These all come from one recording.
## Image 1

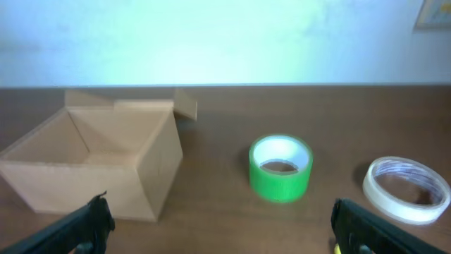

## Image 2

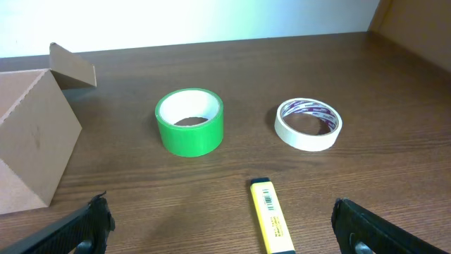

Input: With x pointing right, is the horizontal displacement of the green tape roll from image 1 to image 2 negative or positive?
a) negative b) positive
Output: a) negative
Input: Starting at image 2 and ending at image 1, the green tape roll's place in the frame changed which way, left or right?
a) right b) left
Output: a) right
